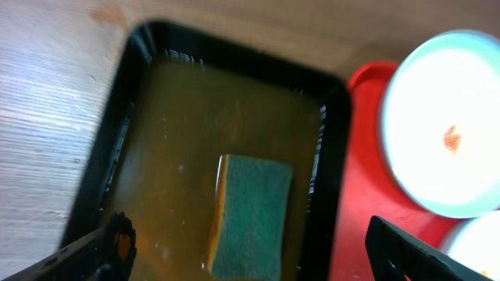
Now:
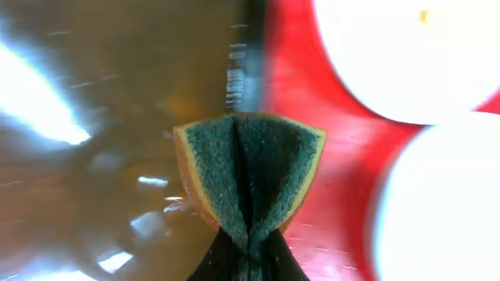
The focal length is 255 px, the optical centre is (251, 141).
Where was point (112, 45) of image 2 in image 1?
[247, 134]
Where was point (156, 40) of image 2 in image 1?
[273, 133]
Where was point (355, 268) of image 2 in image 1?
out of view
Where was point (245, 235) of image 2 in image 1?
on the gripper
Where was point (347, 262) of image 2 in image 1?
out of view
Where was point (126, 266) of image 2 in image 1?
out of view
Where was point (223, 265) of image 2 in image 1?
on the gripper
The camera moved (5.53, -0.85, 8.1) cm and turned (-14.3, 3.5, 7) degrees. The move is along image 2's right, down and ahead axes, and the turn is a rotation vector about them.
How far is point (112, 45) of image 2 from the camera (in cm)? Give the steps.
Match in image 1: (247, 134)
Lens distortion: small
Corrected for the turn = (247, 134) rotated by (14.3, -3.5, -7) degrees = (226, 70)
Shift in x = 226 - 112 = 114 px
Pixels from centre = 226 - 251 = -25 px
Depth = (focal length * move right - pixels from centre * move ahead) / shift = (255 * 5.53 - (-25) * 8.1) / 114 = (1410.15 - (-202.5)) / 114 = 1612.65 / 114 = 14.1 cm
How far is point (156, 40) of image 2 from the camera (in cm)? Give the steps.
Match in image 1: (273, 133)
Lens distortion: small
Corrected for the turn = (273, 133) rotated by (14.3, -3.5, -7) degrees = (253, 66)
Shift in x = 253 - 156 = 97 px
Pixels from centre = 253 - 251 = 2 px
Depth = (focal length * move right - pixels from centre * move ahead) / shift = (255 * 5.53 - 2 * 8.1) / 97 = (1410.15 - 16.2) / 97 = 1393.95 / 97 = 14.4 cm
